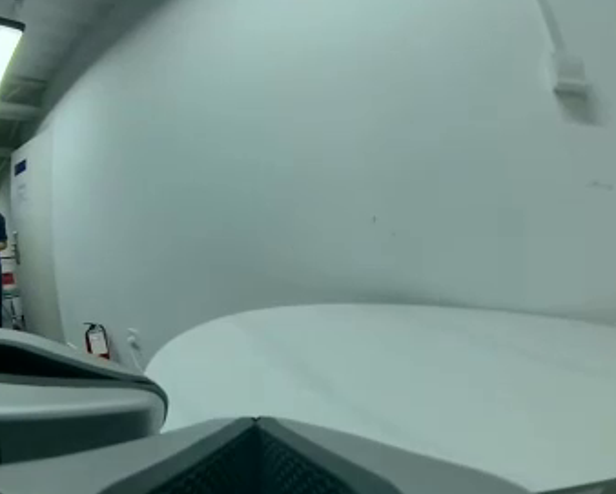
the spot at (192,323) depth from viewpoint = 104.5 centimetres.
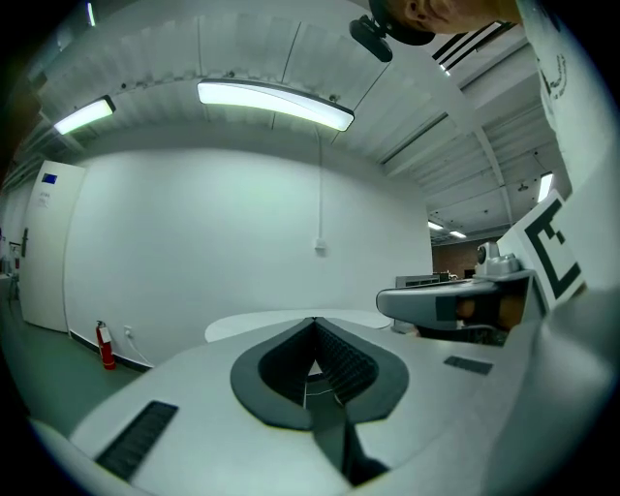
the spot at (380,212) depth from viewpoint = 159.9 centimetres.
